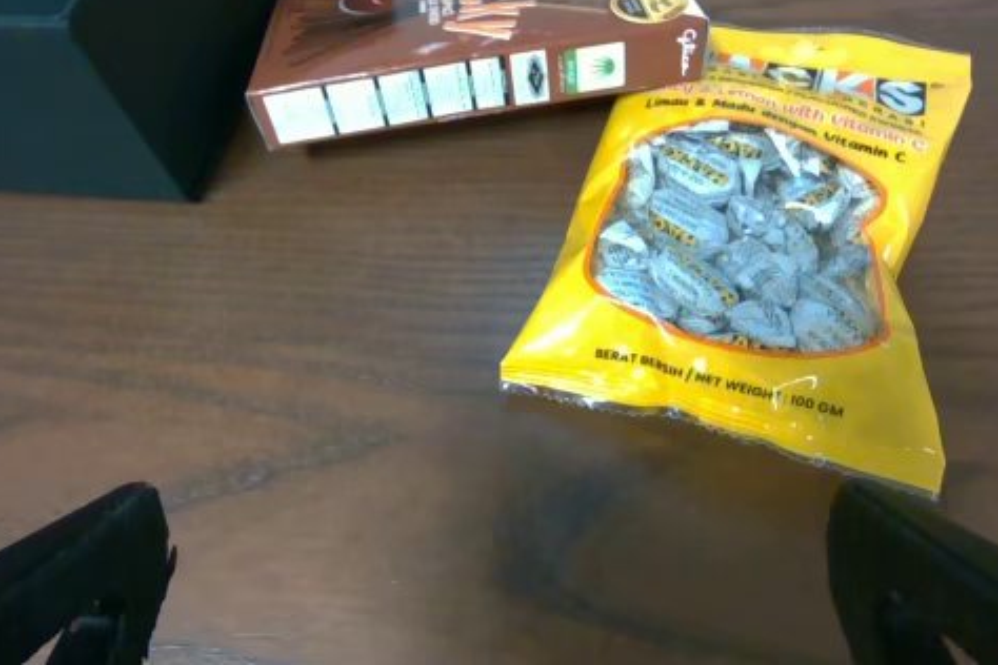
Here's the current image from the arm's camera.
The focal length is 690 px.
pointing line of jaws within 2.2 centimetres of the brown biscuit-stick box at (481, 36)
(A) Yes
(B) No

(B)

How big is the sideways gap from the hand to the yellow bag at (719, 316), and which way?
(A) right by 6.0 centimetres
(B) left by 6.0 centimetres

(A)

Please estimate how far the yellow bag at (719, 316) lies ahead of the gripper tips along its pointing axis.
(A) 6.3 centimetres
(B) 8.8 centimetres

(B)

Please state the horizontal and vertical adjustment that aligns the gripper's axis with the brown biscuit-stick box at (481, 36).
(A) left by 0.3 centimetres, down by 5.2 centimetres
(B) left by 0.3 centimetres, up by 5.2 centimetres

(B)

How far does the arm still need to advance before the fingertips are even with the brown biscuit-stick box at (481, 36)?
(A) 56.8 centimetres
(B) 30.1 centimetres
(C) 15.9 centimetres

(C)

